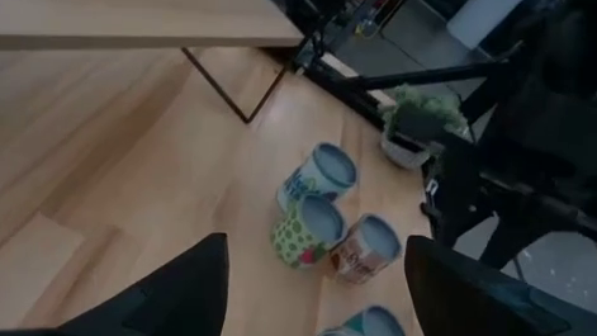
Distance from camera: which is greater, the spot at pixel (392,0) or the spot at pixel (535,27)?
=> The spot at pixel (392,0).
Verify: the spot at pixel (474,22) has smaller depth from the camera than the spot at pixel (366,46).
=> No.
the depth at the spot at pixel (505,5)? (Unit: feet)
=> 16.1 feet.
